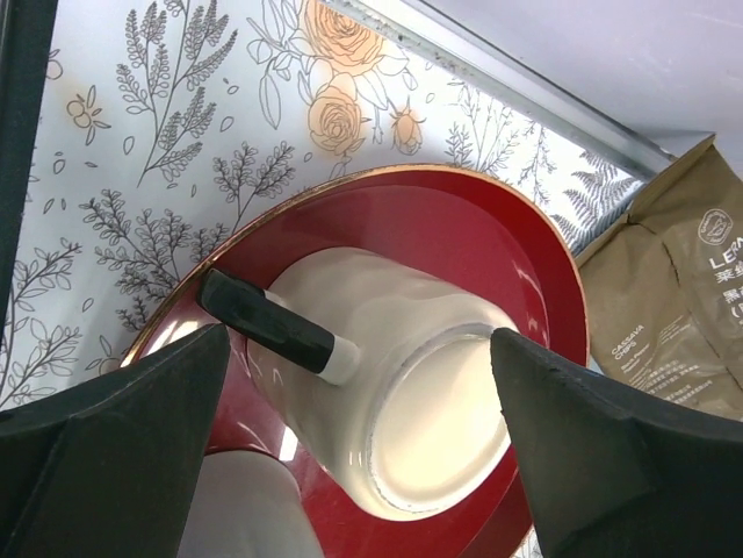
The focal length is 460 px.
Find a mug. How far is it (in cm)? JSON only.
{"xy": [369, 349], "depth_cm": 14.2}
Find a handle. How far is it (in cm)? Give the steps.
Location: (238, 302)
Opposite edges: (202, 281), (355, 371)
Size in pixels = √((355 − 202)² + (371 − 281)²) = 178 px
True size ≈ 5.7 cm
Distance from the camera = focal length × true size ÷ size in pixels = 460 × 5.7 ÷ 178 = 14.7 cm
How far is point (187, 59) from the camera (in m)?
0.167
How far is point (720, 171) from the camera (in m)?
0.333
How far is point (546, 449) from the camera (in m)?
0.106
